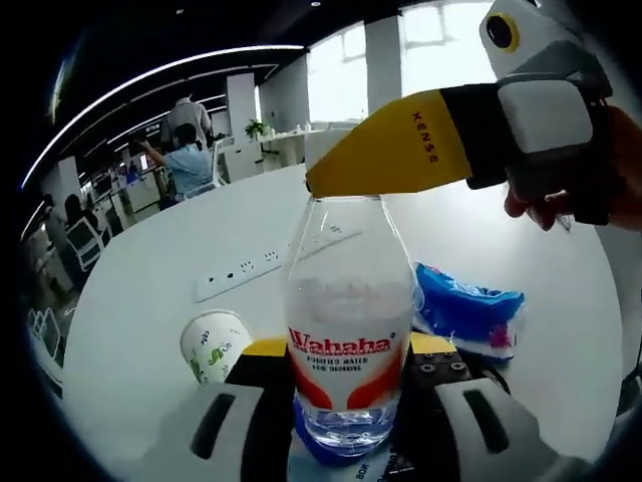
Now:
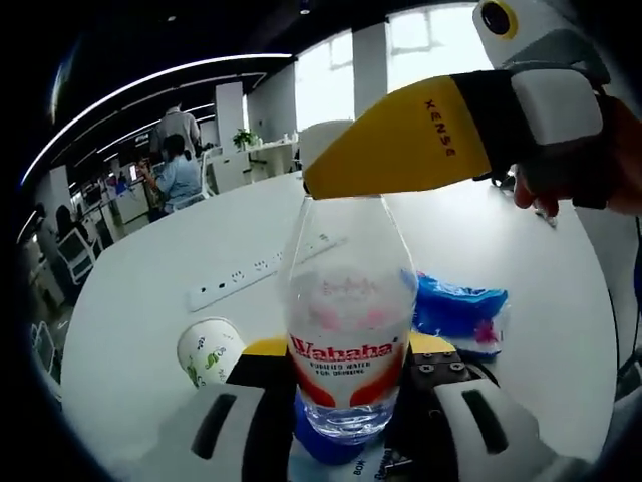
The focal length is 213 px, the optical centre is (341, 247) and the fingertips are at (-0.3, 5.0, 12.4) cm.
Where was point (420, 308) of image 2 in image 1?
[435, 308]
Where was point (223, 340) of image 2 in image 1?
[229, 335]
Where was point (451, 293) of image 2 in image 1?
[468, 293]
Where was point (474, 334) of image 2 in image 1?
[489, 338]
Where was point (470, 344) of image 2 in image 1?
[484, 348]
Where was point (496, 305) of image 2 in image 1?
[511, 308]
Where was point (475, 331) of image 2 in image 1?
[490, 335]
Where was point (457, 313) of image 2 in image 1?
[473, 315]
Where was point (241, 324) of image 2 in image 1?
[248, 318]
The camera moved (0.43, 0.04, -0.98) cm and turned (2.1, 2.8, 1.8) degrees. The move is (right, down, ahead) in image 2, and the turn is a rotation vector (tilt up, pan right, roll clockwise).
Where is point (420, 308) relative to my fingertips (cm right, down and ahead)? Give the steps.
Match in image 1: (435, 308)
Lens distortion: small
Corrected for the turn = (435, 308) rotated by (-2.1, -2.8, -1.8) degrees = (426, 312)
Disparity in x = 426 - 420 = 6 px, too small to triangulate
Estimated depth ≈ 19.2 cm
Right of the camera ≈ 7.7 cm
Down from the camera ≈ 6.0 cm
From the fingertips = (right, down, depth) - fingertips = (7.7, 6.0, 19.2) - (-0.3, 5.0, 12.4) = (8.0, 1.0, 6.8) cm
Between the fingers? no
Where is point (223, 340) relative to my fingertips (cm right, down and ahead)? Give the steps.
Match in image 1: (229, 335)
Lens distortion: too large to triangulate
Estimated depth ≈ 13.5 cm
Right of the camera ≈ -9.2 cm
Down from the camera ≈ 7.3 cm
From the fingertips = (right, down, depth) - fingertips = (-9.2, 7.3, 13.5) - (-0.3, 5.0, 12.4) = (-8.9, 2.3, 1.1) cm
Between the fingers? no
